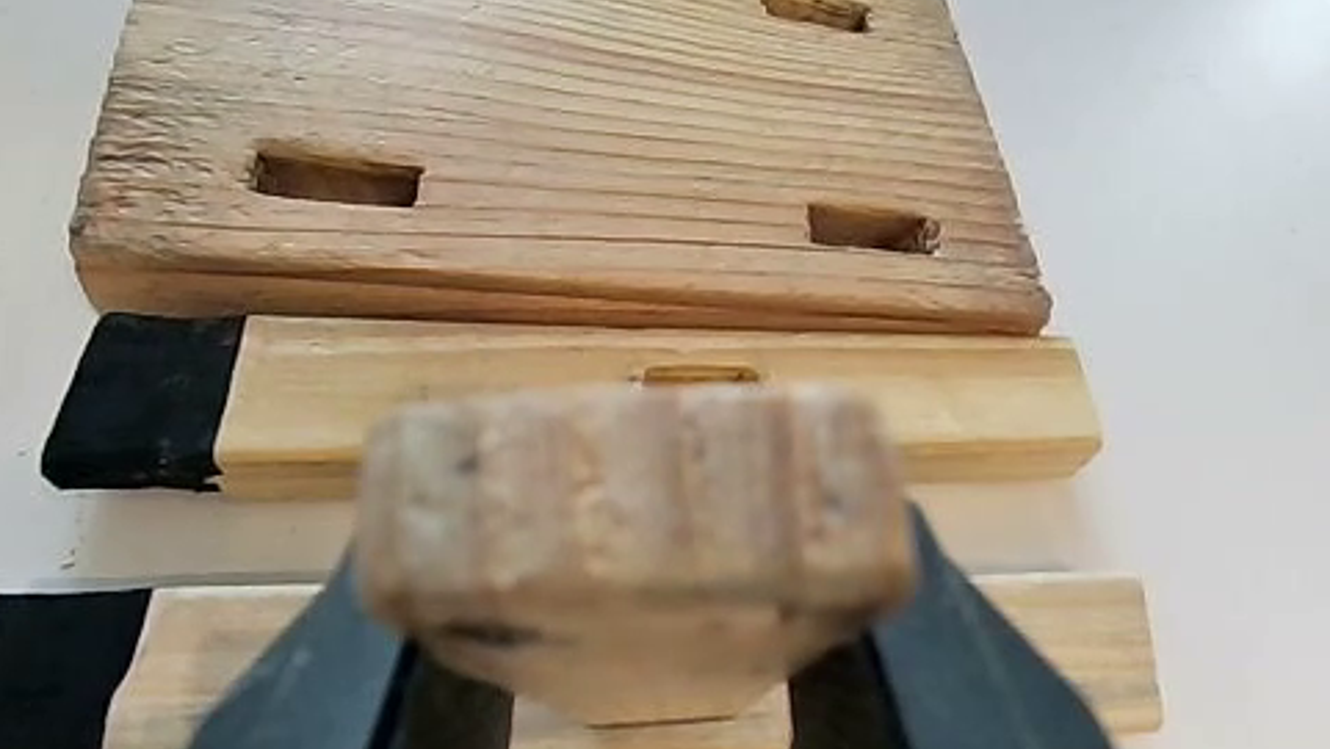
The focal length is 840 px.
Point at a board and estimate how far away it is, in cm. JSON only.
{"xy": [391, 100], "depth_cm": 17.6}
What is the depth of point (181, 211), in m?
0.15
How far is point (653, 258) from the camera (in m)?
0.17
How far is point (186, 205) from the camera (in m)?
0.15
